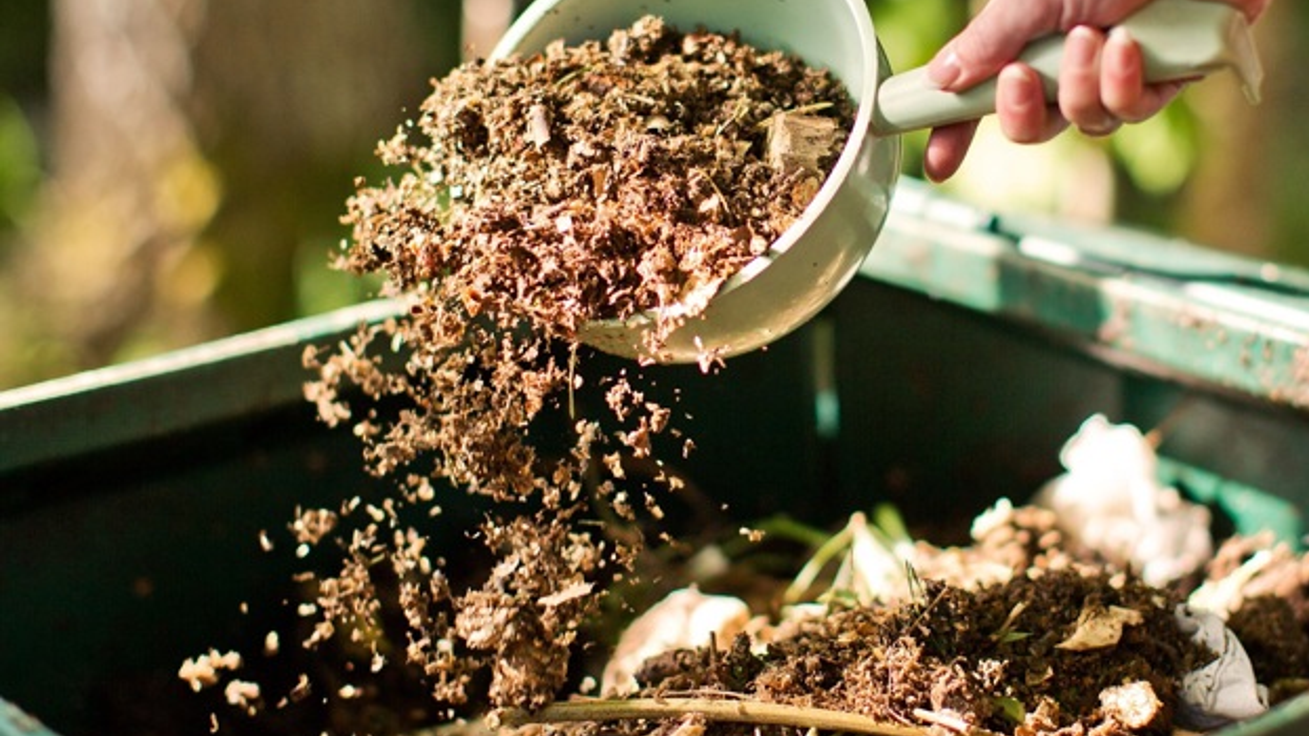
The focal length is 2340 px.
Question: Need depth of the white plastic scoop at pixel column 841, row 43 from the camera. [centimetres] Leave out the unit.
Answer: 96.5

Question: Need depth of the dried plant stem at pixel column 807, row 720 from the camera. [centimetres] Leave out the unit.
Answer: 86.6

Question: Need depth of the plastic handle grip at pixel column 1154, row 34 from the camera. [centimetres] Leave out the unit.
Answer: 89.0

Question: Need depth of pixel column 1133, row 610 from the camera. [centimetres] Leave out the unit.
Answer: 92.0

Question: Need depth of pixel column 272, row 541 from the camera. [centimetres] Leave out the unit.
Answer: 100.4

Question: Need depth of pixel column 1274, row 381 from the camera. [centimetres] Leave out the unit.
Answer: 100.2

